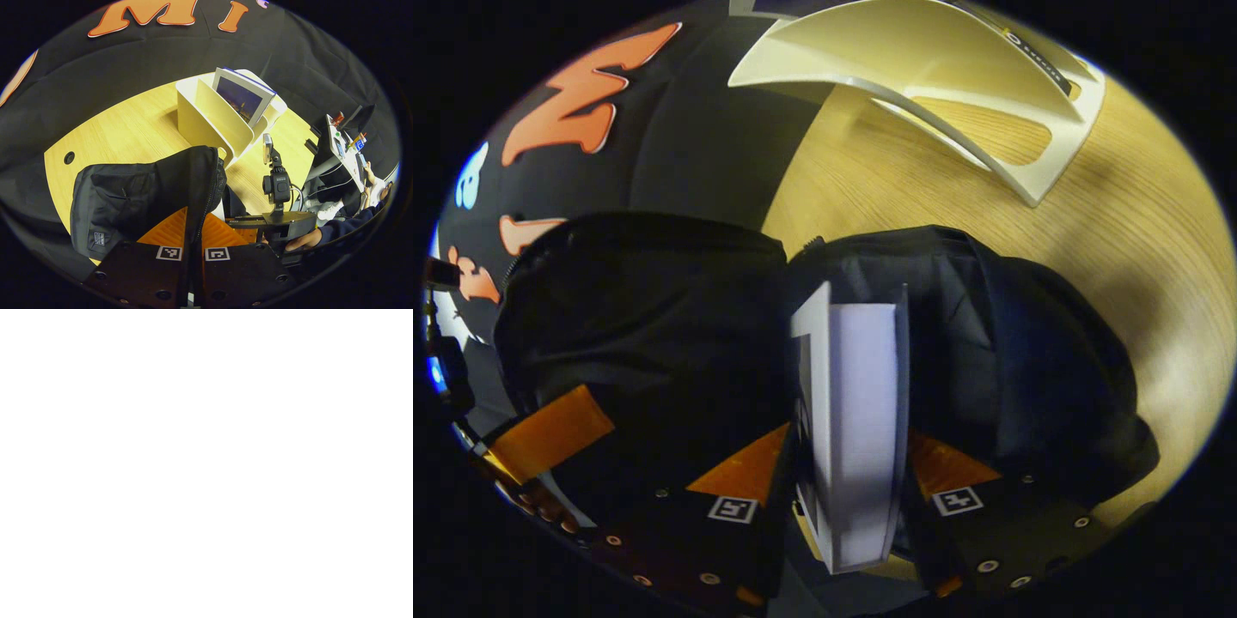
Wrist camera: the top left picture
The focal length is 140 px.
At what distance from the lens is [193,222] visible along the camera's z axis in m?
0.103

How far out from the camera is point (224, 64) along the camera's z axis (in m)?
0.642

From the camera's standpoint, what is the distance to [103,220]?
22.6cm

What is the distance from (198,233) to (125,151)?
1.298 feet

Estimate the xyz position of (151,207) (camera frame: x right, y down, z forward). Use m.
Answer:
(-0.125, 0.142, 0.279)

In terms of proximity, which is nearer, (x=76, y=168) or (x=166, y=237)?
(x=166, y=237)

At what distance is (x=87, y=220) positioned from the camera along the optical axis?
198 millimetres

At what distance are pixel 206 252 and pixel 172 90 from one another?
669 millimetres

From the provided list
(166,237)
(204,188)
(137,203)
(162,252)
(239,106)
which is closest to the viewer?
(162,252)

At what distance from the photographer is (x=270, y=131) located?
20.86 inches

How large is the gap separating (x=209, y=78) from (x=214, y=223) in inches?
16.23

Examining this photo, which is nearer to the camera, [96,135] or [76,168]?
[76,168]

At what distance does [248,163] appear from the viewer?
432 millimetres

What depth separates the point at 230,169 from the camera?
41.0cm

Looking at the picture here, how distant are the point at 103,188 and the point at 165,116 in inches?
13.99

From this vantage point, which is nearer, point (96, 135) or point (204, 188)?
point (204, 188)

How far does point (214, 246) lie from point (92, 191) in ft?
1.121

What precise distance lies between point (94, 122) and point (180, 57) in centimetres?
48.3

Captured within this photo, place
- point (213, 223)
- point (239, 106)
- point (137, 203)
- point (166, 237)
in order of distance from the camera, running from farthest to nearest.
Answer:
point (239, 106) → point (137, 203) → point (213, 223) → point (166, 237)

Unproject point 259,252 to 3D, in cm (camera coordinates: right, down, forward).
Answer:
(3.4, 6.5, 5.7)

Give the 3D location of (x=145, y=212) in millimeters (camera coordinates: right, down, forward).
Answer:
(-140, 154, 272)

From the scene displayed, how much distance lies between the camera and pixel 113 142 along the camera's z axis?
15.44 inches

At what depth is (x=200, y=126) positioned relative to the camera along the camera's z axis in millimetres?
323
